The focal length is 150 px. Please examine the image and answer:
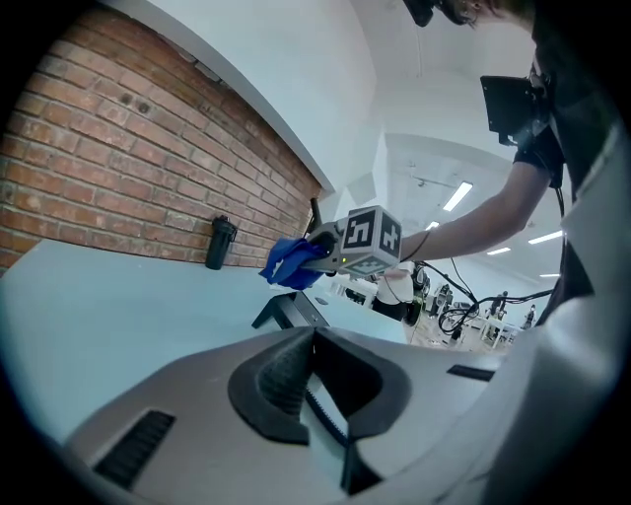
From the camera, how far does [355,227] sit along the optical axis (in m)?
0.203

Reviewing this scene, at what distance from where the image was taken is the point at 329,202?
3.566ft

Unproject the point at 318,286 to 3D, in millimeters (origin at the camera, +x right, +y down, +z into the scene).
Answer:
(18, 219, 914)

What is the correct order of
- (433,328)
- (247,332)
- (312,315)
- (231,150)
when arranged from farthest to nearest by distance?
(433,328)
(231,150)
(312,315)
(247,332)

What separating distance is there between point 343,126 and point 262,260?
107.1cm

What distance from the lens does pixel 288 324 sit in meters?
0.263

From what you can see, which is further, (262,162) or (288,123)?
(262,162)

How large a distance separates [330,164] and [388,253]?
898 millimetres

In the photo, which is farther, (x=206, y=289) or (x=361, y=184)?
(x=361, y=184)

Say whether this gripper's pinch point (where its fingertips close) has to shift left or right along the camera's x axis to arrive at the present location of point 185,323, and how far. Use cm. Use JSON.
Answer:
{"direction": "left", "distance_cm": 25.7}

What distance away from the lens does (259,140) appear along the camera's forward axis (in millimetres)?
567

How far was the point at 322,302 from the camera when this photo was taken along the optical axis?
0.658m

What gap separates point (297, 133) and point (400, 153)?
3101 millimetres

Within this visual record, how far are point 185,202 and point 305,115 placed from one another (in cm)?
64.9

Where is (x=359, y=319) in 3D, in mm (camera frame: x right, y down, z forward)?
(186, 292, 595)

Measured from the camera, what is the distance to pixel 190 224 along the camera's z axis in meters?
0.452

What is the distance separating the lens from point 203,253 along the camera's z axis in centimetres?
52.5

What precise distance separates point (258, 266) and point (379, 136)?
1.418m

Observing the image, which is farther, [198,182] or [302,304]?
[198,182]

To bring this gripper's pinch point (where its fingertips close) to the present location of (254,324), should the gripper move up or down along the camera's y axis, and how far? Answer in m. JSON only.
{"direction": "down", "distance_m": 0.113}

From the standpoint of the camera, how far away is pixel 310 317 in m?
0.319

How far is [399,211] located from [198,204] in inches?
231.79

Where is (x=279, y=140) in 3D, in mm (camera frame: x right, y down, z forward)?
(-188, -573, 652)

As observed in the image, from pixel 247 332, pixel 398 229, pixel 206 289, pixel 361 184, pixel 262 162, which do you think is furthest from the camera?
pixel 361 184

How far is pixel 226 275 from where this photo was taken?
0.526 m

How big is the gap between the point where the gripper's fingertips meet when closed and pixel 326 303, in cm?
58.2

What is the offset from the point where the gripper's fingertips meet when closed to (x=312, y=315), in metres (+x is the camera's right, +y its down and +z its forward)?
(-0.017, 0.095, 0.221)
